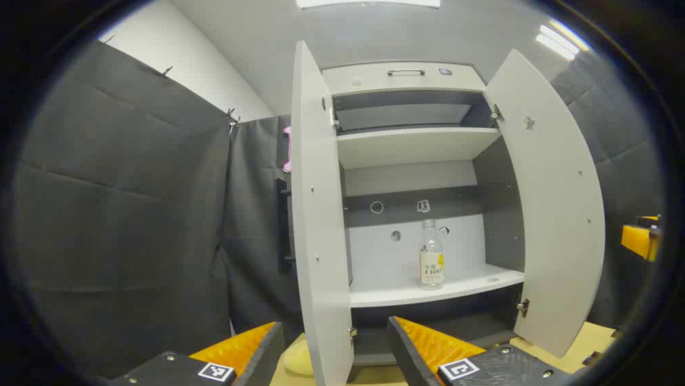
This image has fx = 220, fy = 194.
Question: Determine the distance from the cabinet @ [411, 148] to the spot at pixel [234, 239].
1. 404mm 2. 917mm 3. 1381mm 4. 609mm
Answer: 2

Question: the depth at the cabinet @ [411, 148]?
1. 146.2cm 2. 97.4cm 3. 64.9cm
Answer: 3

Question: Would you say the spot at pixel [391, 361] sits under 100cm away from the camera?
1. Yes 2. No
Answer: 1

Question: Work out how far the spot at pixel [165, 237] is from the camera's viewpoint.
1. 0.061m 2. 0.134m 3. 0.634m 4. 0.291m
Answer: 3

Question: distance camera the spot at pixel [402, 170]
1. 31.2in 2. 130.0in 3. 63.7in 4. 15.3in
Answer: 1

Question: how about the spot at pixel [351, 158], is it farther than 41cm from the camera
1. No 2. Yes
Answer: 2

